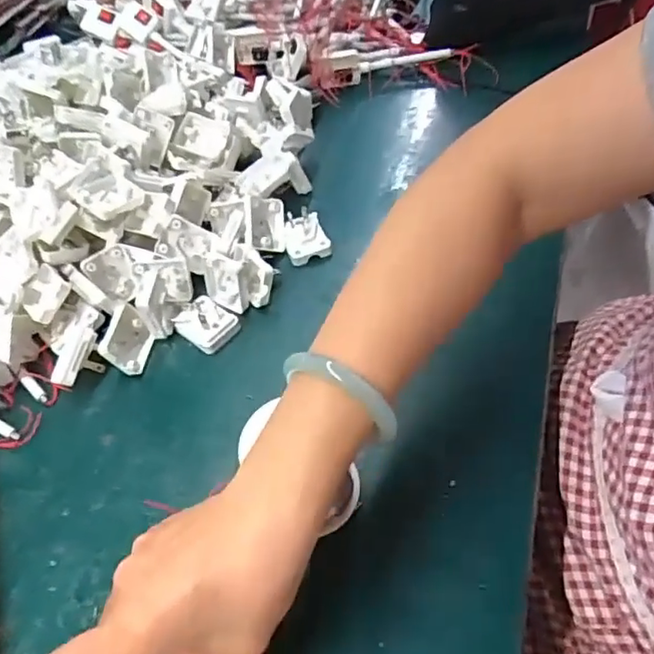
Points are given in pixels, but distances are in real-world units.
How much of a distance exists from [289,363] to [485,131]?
170mm

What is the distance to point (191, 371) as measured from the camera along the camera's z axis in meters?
0.47

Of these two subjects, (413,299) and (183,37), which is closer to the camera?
(413,299)

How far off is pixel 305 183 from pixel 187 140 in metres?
0.12

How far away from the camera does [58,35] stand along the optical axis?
0.78 meters

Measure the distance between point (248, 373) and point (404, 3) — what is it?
0.54m

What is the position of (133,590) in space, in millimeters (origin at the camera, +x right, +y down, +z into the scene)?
(-86, 118, 264)

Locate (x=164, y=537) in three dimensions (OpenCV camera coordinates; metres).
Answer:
(-0.078, 0.100, 0.282)

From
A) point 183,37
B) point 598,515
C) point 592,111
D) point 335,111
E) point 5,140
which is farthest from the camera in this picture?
point 183,37

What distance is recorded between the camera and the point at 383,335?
30.2 centimetres

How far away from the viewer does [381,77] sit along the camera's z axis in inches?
27.24

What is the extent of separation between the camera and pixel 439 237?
0.32 meters

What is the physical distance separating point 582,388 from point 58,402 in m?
0.40

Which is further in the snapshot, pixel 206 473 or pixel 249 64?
pixel 249 64

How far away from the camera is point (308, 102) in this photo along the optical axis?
64.4 cm

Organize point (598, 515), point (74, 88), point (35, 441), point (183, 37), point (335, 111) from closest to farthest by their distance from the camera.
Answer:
point (598, 515) < point (35, 441) < point (74, 88) < point (335, 111) < point (183, 37)

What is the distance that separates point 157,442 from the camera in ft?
1.42

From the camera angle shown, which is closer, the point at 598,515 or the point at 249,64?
the point at 598,515

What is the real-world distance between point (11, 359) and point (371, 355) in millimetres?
317

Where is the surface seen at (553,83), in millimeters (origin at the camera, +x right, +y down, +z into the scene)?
(120, -129, 315)

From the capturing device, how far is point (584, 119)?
0.31 meters

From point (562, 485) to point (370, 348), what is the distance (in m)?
0.21

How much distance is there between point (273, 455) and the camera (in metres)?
0.28
